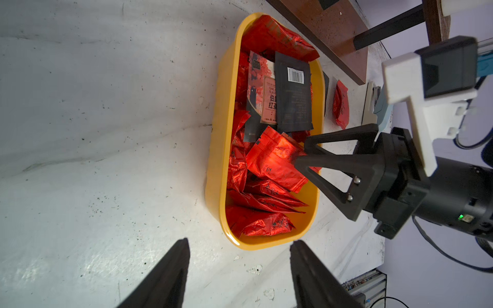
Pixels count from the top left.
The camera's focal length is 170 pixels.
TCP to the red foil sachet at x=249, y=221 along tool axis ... 74 millimetres
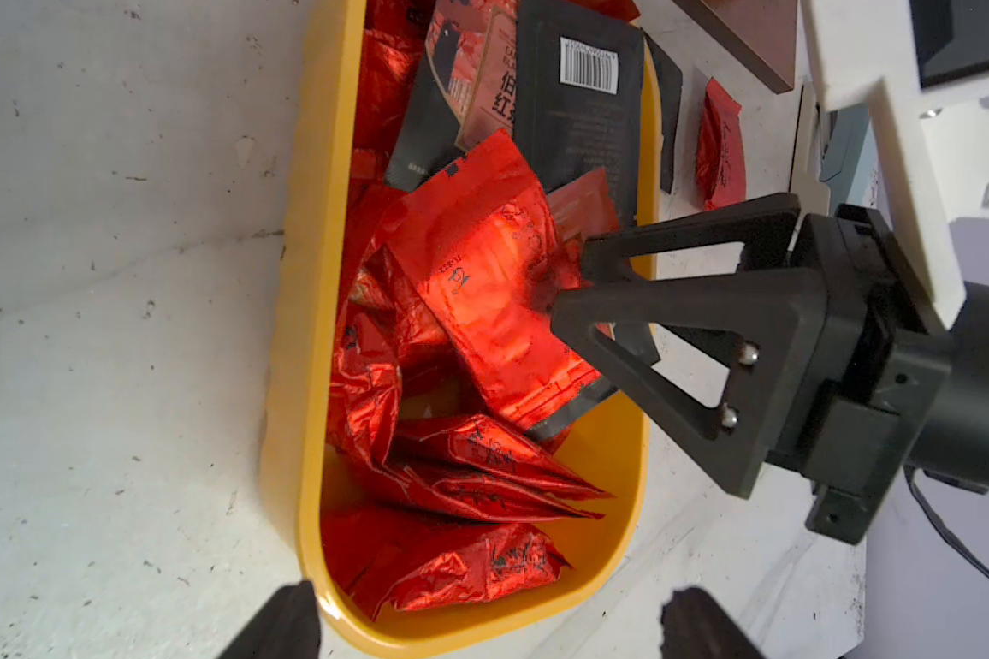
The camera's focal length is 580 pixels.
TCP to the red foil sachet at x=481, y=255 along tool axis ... 116 millimetres
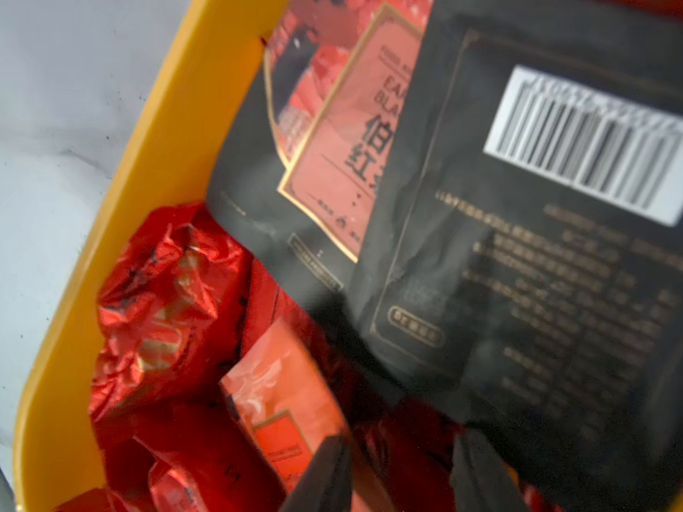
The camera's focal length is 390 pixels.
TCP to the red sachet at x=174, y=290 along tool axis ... 46 millimetres
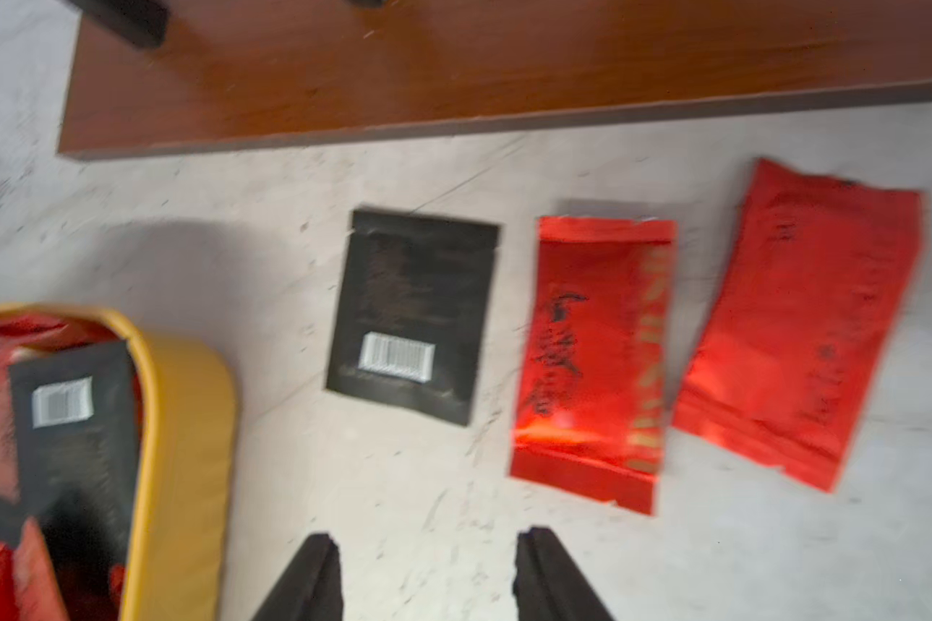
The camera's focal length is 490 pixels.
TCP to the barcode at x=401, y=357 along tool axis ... 131 millimetres
